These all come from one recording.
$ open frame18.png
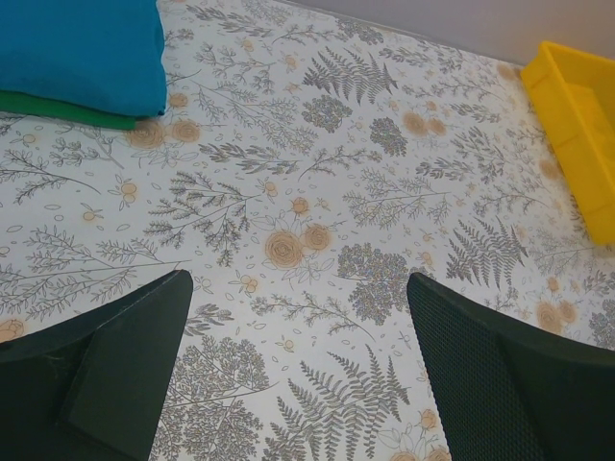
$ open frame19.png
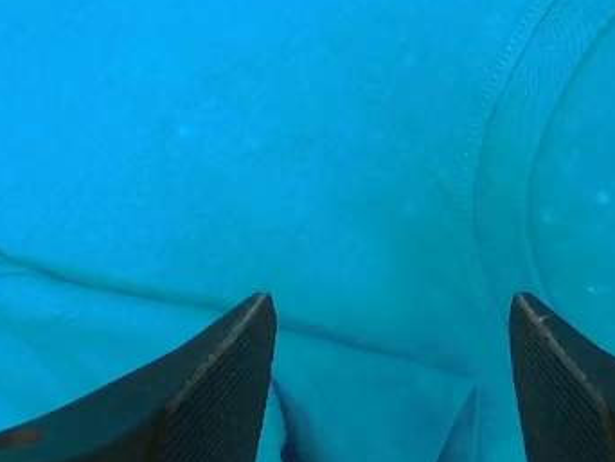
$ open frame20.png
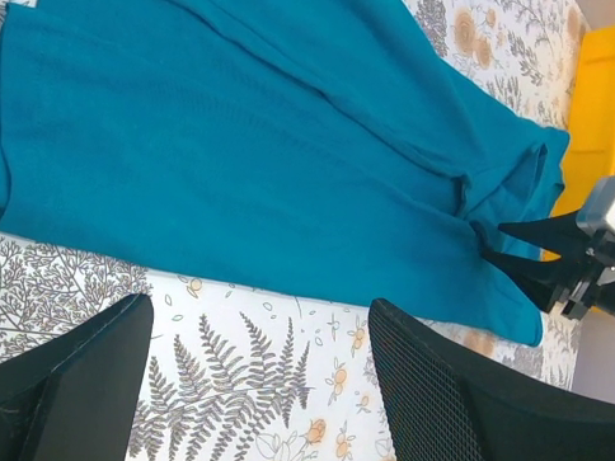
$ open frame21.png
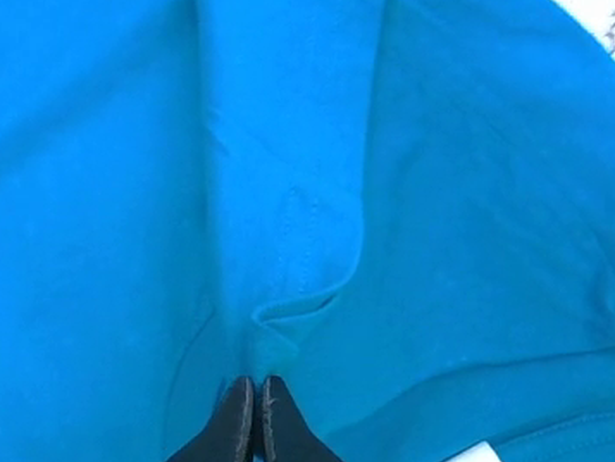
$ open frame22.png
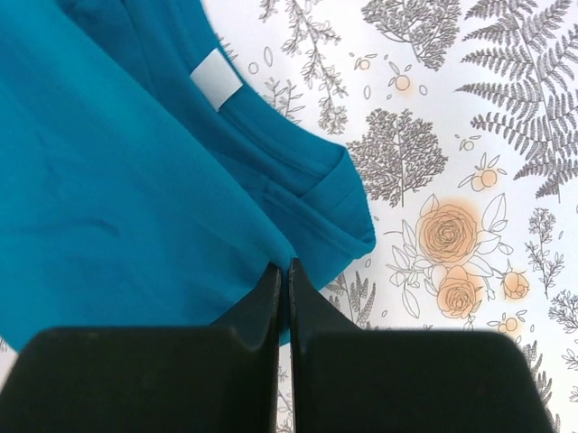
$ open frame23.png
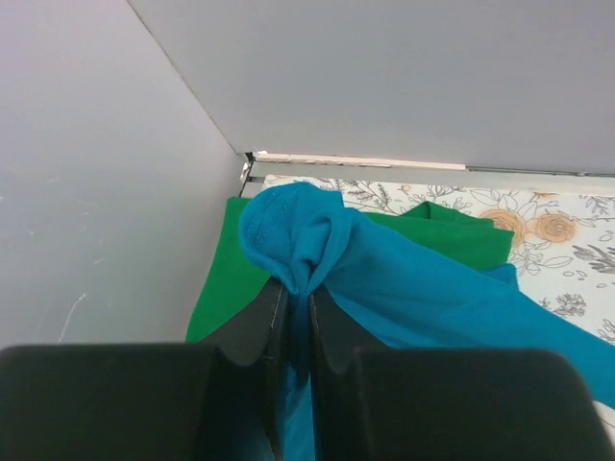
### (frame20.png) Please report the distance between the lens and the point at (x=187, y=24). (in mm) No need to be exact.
Approx. 260 mm

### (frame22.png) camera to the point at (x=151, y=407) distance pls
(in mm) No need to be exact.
Approx. 30 mm

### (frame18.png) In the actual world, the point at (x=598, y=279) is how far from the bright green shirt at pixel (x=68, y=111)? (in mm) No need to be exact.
Approx. 710 mm

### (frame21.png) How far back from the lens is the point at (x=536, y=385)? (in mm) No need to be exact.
Approx. 226 mm

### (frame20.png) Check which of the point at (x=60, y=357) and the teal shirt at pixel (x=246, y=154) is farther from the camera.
The teal shirt at pixel (x=246, y=154)

